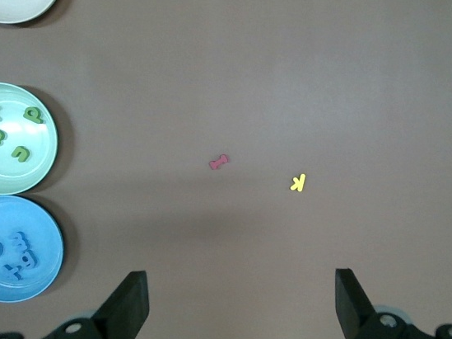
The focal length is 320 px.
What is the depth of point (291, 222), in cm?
60.0
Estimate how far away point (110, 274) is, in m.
0.60
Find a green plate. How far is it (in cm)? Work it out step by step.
Position in the image: (28, 140)
Endpoints: (27, 91), (27, 189)
Size in pixels = 189 - 91 = 98 px
Real size ≈ 17.4 cm
Distance from the camera = focal length × real size / size in pixels = 320 × 17.4 / 98 = 56.8 cm
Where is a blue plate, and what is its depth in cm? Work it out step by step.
Position in the image: (30, 238)
Endpoints: (30, 201), (30, 297)
Size in pixels = 297 - 201 = 96 px
Real size ≈ 17.5 cm
Distance from the camera = focal length × real size / size in pixels = 320 × 17.5 / 96 = 58.3 cm
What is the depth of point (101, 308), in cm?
11.5
